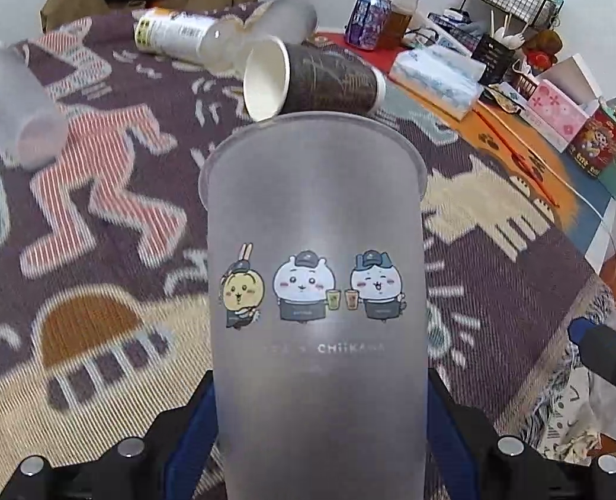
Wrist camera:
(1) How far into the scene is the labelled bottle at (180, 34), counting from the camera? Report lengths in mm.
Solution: 372 mm.
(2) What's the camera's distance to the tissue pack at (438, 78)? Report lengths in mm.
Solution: 503 mm.
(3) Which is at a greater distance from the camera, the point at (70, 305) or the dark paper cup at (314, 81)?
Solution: The dark paper cup at (314, 81).
